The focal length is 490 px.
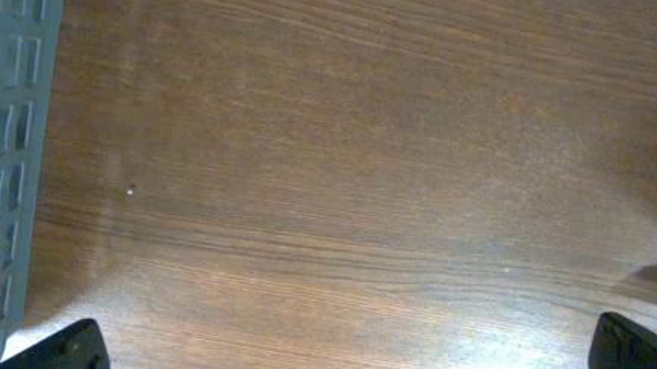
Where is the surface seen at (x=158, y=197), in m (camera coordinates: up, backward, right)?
(-0.009, -0.351, -0.119)

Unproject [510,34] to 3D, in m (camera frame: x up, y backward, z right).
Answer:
(0.103, -0.327, 0.125)

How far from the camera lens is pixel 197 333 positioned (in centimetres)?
37.2

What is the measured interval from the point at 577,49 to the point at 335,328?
0.27 metres

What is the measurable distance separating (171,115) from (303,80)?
93 mm

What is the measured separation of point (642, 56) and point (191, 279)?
14.07 inches

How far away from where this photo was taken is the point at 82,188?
0.35 metres

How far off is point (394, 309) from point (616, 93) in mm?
223

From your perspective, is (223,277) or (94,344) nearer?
(94,344)

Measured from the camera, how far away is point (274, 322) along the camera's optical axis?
370 mm

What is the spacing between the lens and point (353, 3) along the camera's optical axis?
0.32 meters

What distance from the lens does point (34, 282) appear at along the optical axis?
36.4cm

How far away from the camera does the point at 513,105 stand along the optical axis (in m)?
0.34

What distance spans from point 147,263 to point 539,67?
1.017ft

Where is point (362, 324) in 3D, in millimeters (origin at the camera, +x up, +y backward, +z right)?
(-105, -370, 26)

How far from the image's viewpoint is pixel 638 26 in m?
0.33

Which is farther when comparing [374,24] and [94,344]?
[374,24]

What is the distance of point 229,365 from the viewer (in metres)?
0.38

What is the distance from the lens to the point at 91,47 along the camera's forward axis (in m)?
0.33

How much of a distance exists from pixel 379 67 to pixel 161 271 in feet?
0.70
